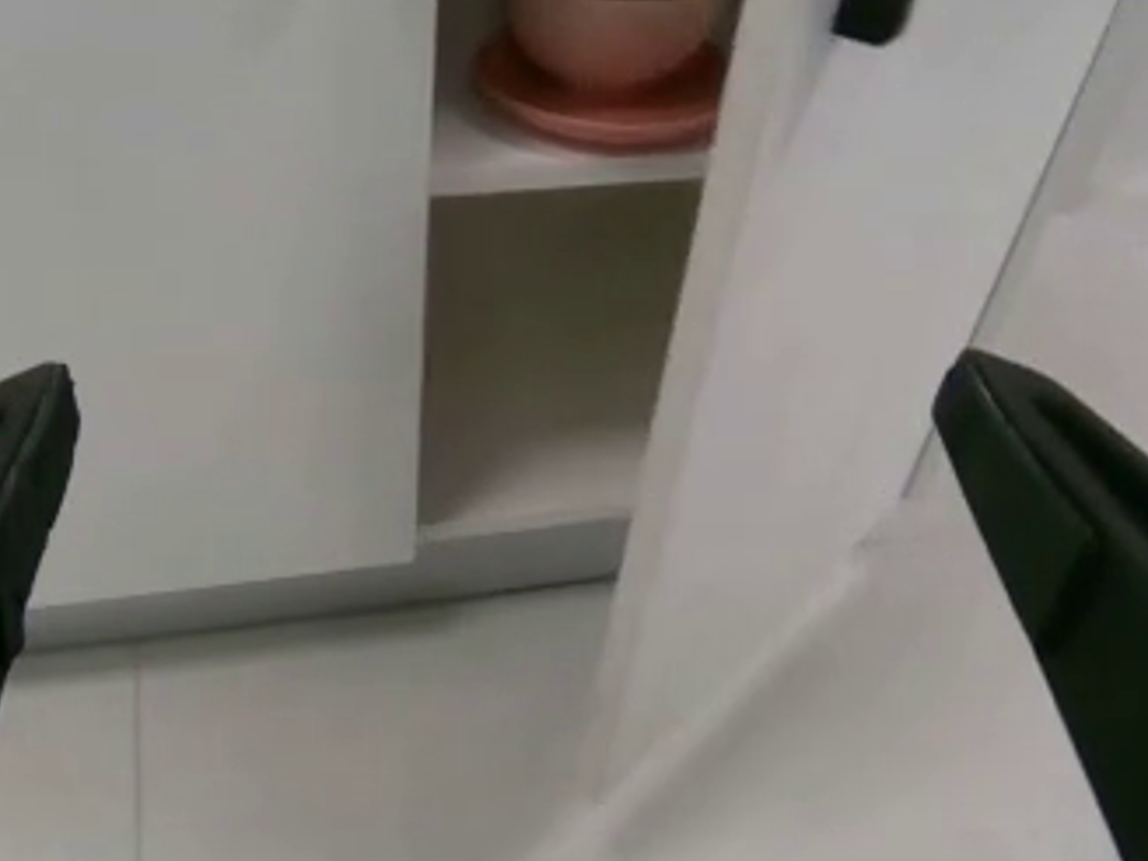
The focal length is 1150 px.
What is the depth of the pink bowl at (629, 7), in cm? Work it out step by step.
Physical size: about 12.4 cm
Opposite edges: (513, 18), (722, 0)
Apparent size = sqrt((722 - 513)^2 + (18 - 0)^2) = 210 px
Distance = focal length * physical size / apparent size = 1150 * 12.4 / 210 = 67.9 cm
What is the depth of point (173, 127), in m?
0.595
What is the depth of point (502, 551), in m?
0.918
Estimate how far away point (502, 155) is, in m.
0.676
